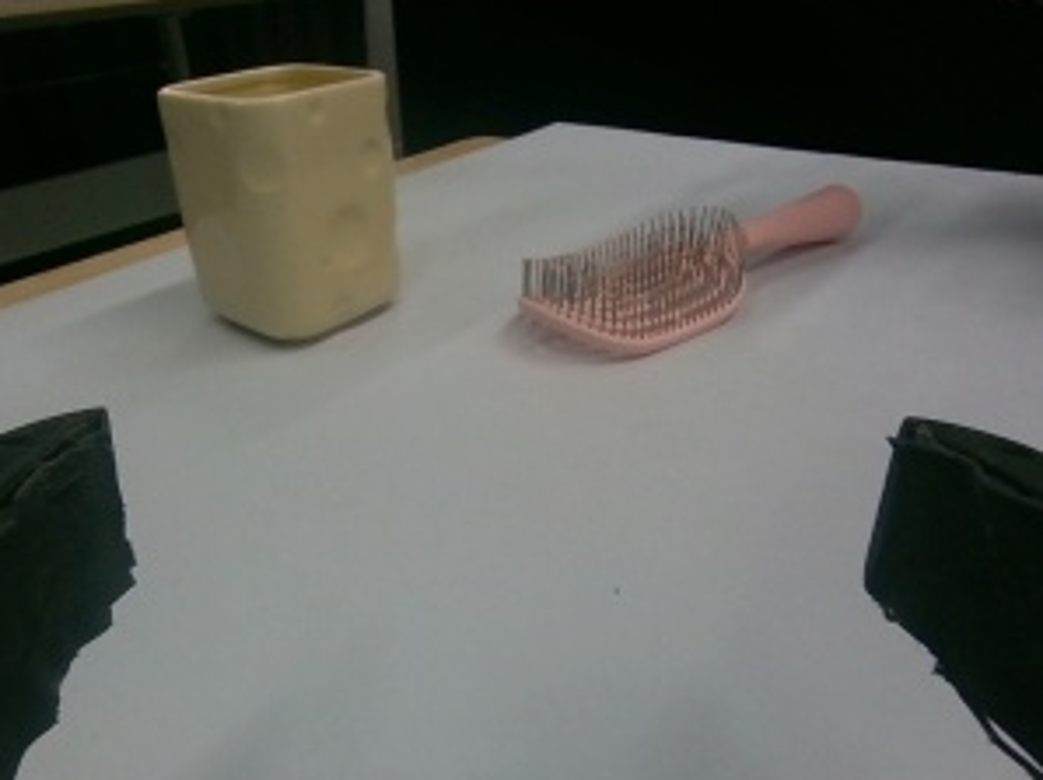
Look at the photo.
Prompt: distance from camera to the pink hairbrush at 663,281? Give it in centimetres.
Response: 37.0 cm.

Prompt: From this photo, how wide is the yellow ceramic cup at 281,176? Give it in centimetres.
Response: 9.9 cm.

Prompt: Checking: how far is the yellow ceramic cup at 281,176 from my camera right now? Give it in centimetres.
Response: 31.9 cm.

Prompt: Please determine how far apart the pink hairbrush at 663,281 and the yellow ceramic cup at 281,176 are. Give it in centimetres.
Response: 18.7 cm.

